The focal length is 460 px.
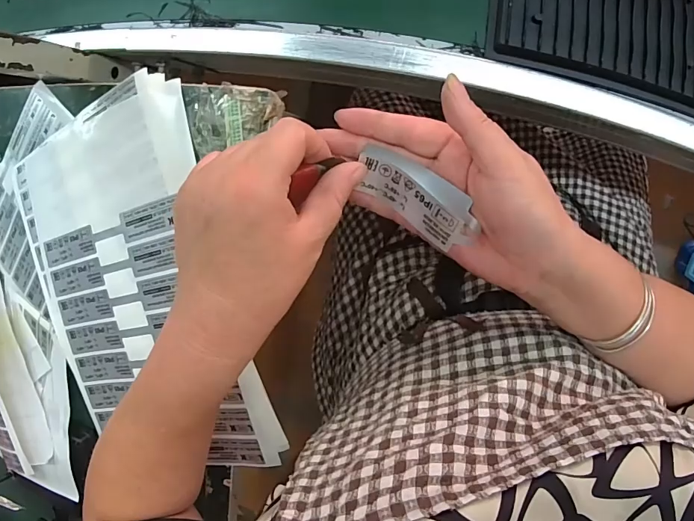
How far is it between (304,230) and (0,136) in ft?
1.25

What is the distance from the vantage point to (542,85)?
0.918 ft

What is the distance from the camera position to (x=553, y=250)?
21.8 centimetres

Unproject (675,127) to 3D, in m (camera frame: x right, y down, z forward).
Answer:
(0.241, -0.095, 0.260)

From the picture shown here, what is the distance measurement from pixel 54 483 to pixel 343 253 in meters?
0.42

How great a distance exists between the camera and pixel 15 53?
26.8cm

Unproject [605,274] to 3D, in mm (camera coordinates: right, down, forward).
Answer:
(143, 8, 224)

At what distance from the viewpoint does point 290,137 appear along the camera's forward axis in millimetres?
213

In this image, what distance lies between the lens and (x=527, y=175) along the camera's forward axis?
214 millimetres

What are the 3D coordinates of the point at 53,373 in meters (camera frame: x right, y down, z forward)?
(-0.299, 0.117, 0.389)

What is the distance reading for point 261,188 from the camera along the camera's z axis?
204mm

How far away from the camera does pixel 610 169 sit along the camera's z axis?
1.650ft

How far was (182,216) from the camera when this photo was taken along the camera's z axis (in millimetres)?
225

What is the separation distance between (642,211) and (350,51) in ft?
1.36

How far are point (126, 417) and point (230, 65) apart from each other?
35.8 cm

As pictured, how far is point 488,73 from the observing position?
28.6cm
